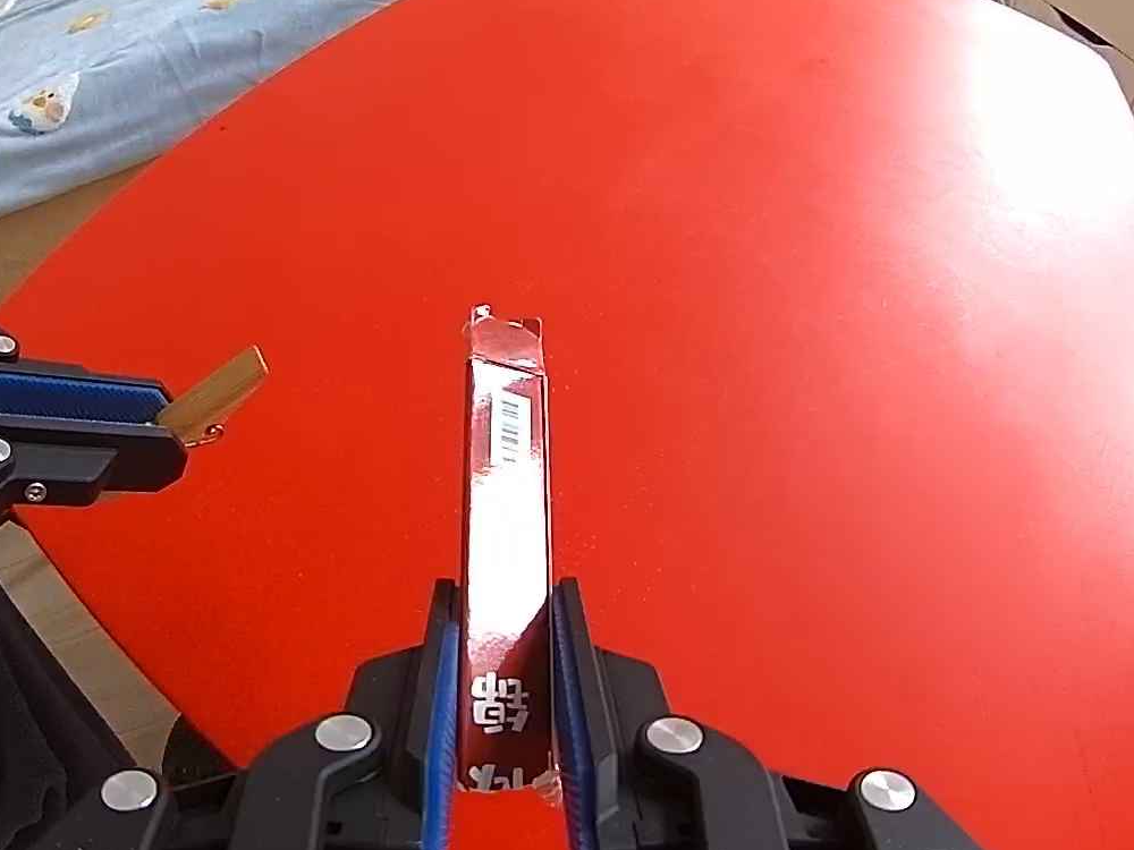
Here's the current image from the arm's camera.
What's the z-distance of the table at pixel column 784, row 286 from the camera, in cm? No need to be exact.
I'd estimate 24 cm.

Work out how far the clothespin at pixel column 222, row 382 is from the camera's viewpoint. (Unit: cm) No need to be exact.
16 cm.

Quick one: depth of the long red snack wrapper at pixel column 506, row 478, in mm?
Approximately 124 mm.

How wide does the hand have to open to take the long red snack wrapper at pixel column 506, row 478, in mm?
Maybe 15 mm.

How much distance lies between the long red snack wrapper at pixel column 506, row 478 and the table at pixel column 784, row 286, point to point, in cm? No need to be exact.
My estimate is 17 cm.

